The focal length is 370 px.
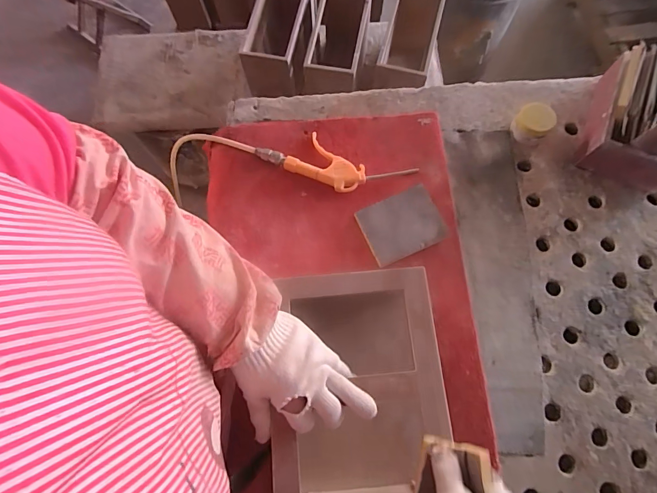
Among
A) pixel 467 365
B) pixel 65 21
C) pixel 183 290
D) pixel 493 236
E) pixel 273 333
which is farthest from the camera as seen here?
pixel 65 21

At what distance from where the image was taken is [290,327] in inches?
16.23

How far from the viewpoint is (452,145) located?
0.657 m

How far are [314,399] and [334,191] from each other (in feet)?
1.093

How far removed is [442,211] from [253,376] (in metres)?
0.389

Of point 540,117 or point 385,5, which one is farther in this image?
point 385,5

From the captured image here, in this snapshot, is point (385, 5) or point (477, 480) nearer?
point (477, 480)

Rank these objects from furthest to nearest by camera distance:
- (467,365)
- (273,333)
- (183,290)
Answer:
(467,365) > (273,333) > (183,290)

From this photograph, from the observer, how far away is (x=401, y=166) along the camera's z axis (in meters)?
0.631

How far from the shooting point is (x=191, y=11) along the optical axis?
1.373 m

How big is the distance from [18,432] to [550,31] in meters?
2.283

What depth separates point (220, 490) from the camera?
0.927ft

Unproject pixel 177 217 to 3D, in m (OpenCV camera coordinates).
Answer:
(-0.139, -0.027, 0.343)

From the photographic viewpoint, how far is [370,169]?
624 mm

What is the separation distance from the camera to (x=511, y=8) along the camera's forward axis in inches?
49.54

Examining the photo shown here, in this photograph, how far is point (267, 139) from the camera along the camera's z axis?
0.648 metres

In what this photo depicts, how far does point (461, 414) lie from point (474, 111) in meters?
0.505

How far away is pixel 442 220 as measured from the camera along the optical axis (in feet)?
1.951

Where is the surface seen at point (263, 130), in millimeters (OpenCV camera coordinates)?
(-113, -202, 652)

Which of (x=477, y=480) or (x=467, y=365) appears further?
(x=467, y=365)

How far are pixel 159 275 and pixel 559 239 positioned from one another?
591 mm

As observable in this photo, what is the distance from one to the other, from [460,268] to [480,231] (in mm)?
89

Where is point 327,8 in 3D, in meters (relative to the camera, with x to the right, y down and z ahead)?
(-0.002, -0.628, 0.987)
